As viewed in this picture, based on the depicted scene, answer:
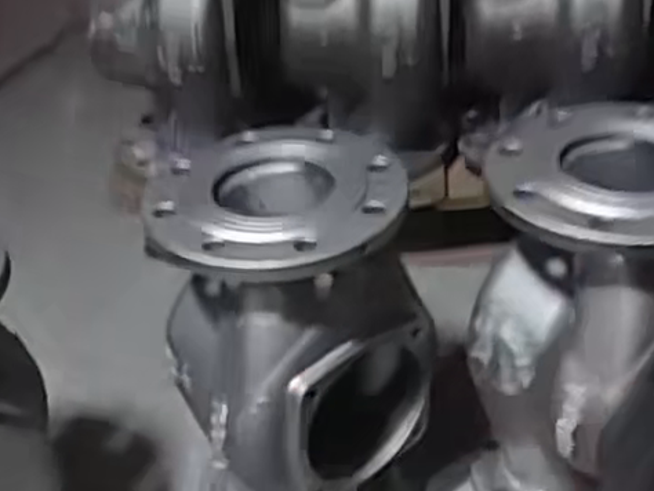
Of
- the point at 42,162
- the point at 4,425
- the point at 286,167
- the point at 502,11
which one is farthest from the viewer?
the point at 42,162

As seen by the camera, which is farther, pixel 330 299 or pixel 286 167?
pixel 286 167

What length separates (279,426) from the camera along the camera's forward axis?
30.38 inches

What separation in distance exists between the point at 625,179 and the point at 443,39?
0.506 meters

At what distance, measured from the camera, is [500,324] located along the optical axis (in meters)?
0.860

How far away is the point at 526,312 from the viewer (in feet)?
2.815

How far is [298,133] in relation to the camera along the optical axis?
2.860 feet

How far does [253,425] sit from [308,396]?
5.3cm

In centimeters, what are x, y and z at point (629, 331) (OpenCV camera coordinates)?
(23.4, 6.7, 76.4)

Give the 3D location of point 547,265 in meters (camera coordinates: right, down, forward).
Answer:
(0.187, 0.018, 0.841)

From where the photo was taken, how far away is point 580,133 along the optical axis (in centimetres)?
86.3

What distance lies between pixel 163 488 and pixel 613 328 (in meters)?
0.511

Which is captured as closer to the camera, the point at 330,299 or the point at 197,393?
the point at 330,299

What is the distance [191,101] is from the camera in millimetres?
1209

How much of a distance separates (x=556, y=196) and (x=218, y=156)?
30.1 centimetres

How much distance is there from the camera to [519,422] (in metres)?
0.898

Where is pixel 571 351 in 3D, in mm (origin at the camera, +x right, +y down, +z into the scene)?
(202, 88, 815)

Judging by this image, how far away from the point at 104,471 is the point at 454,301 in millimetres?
506

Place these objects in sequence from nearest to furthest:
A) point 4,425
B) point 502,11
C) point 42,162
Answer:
point 4,425 < point 502,11 < point 42,162

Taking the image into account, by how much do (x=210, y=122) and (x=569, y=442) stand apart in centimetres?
62.7

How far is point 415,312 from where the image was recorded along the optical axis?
85.1 centimetres

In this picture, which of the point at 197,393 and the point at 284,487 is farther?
the point at 197,393

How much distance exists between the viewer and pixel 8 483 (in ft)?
2.524
